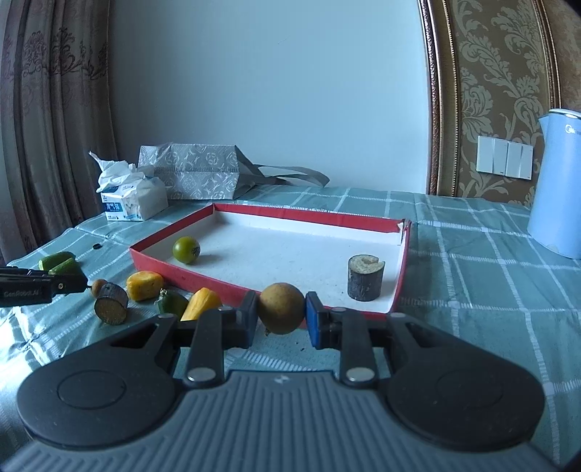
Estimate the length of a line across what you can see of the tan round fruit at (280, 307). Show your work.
Real size ~ 2.5 cm
Edge pixels: (280, 283), (280, 334)
Apparent size = 334 - 283 = 51 px
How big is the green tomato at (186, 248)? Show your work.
Real size ~ 3.4 cm
Edge pixels: (178, 260), (194, 238)
Apparent size = sqrt((194 - 178)**2 + (260 - 238)**2) = 27 px
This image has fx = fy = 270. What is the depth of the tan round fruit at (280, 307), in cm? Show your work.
Distance = focal length * real size / apparent size = 270 * 2.5 / 51 = 13.2 cm
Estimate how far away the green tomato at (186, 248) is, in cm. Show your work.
Distance = focal length * real size / apparent size = 270 * 3.4 / 27 = 34.0 cm
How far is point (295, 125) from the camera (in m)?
0.753
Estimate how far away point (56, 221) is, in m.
0.711
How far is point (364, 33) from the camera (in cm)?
56.6
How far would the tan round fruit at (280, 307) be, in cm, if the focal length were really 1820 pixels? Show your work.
Distance = focal length * real size / apparent size = 1820 * 2.5 / 51 = 89.2 cm
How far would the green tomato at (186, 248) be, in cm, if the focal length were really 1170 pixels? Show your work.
Distance = focal length * real size / apparent size = 1170 * 3.4 / 27 = 147.3 cm
